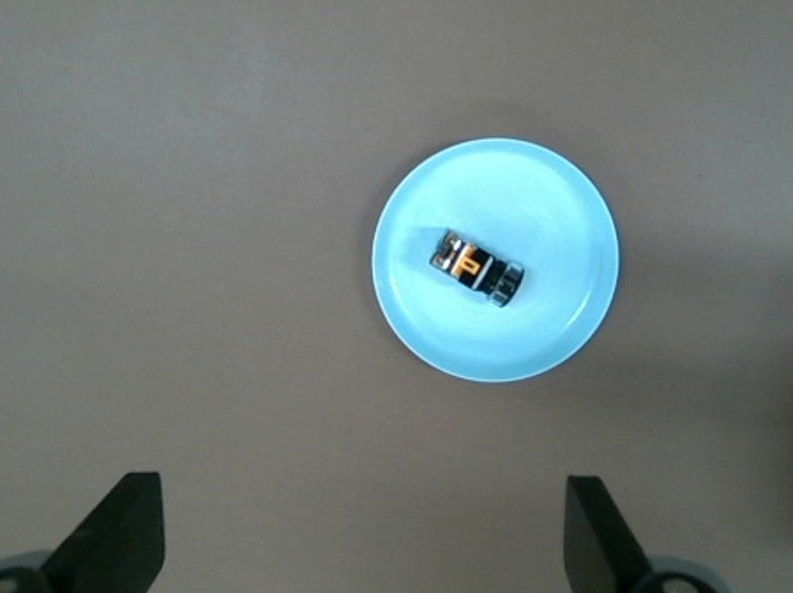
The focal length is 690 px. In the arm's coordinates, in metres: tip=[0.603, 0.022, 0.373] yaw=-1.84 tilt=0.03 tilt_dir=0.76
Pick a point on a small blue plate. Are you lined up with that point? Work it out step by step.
Small blue plate: pixel (419, 320)
Where the gripper would land: (407, 299)
Gap right in the image ≈ 0.010 m
Gap up in the image ≈ -0.017 m
Image right, in the arm's axes = (cos(yaw), sin(yaw)) = (cos(-1.84), sin(-1.84)) = (-0.266, -0.964)
Image up, in the arm's axes = (-sin(yaw), cos(yaw)) = (0.964, -0.266)
Move = gap right · image right + gap up · image up = 0.010 · (-0.266, -0.964) + (-0.017) · (0.964, -0.266) = (-0.019, -0.005) m
Goal = tip + move = (0.603, 0.022) + (-0.019, -0.005) = (0.584, 0.017) m
Length of the move = √((-0.019)² + (-0.005)²) = 0.01965 m
Lined up (within 0.02 m)? 0.01965 < 0.02, so yes
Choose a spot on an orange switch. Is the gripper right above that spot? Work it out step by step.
Orange switch: pixel (475, 267)
Where the gripper would land: (407, 299)
Gap right in the image ≈ 0.051 m
Gap up in the image ≈ 0.028 m
Image right, in the arm's axes = (cos(yaw), sin(yaw)) = (cos(-1.84), sin(-1.84)) = (-0.266, -0.964)
Image up, in the arm's axes = (-sin(yaw), cos(yaw)) = (0.964, -0.266)
Move = gap right · image right + gap up · image up = 0.051 · (-0.266, -0.964) + 0.028 · (0.964, -0.266) = (0.013, -0.057) m
Goal = tip + move = (0.603, 0.022) + (0.013, -0.057) = (0.616, -0.035) m
Length of the move = √(0.013² + (-0.057)²) = 0.058 m
Lined up (within 0.02 m)? 0.058 ≥ 0.02, so no
